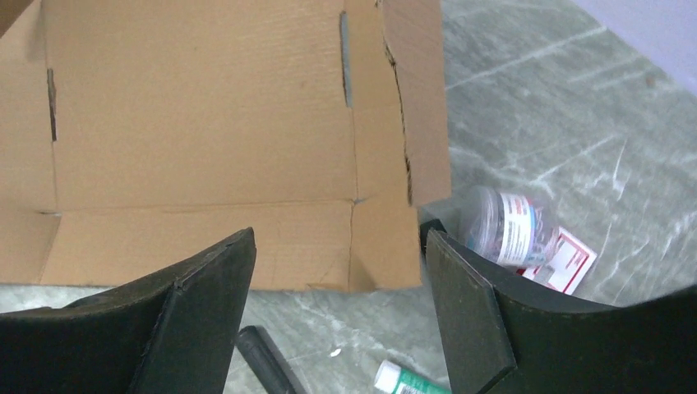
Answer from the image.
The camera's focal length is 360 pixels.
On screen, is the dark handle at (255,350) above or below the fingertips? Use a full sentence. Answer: The dark handle at (255,350) appears below the fingertips in the image.
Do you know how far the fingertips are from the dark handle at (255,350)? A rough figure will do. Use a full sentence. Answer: Measured at the fingertips, my distance to the dark handle at (255,350) is 16 centimetres.
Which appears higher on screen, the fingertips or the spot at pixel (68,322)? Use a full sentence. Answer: In the photo, the fingertips appear higher than the spot at pixel (68,322).
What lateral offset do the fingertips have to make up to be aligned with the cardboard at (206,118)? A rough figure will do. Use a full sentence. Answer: Lining my fingers up with the cardboard at (206,118) takes a sideways move of 11 centimetres to the left.
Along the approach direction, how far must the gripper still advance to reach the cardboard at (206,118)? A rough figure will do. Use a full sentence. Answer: The forward offset of the cardboard at (206,118) from the gripper's fingertips along the gripper's axis is 13 centimetres.
